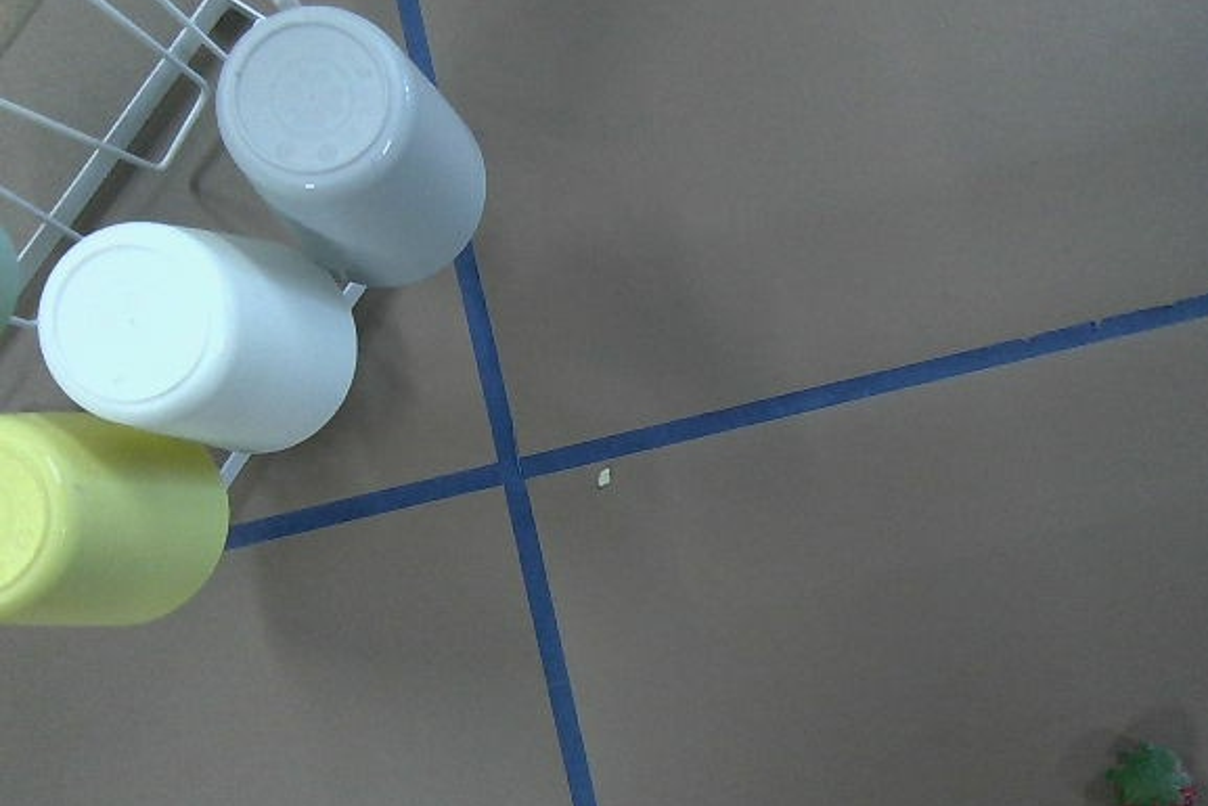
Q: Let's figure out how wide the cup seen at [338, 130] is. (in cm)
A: About 5.9 centimeters.
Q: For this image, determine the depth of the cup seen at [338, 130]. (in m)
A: It's about 0.277 meters away.
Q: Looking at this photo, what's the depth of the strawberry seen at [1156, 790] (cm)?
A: Looks like 38.8 centimeters.
